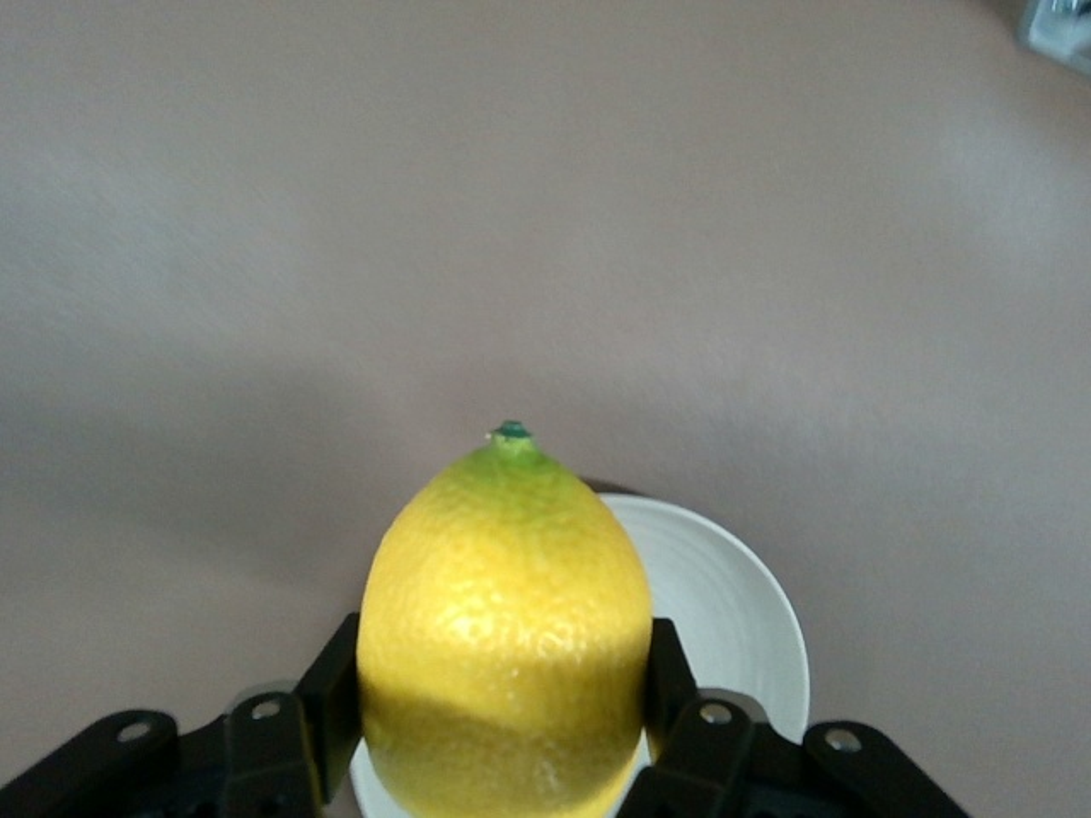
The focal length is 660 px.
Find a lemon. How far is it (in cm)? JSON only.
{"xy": [505, 612], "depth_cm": 11.4}
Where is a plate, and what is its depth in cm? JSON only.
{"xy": [733, 614], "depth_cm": 29.2}
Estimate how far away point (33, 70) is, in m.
0.23
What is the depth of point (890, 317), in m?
0.31
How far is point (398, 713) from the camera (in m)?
0.12
